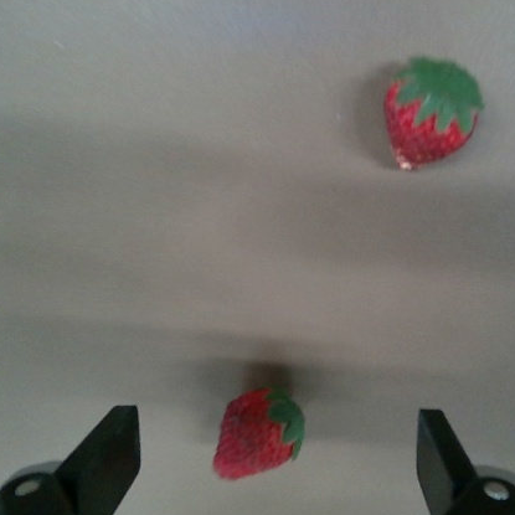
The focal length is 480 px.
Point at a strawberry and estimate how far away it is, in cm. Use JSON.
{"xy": [259, 434], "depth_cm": 18.6}
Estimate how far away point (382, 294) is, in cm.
19.2
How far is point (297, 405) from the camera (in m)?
0.200
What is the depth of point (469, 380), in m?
0.204
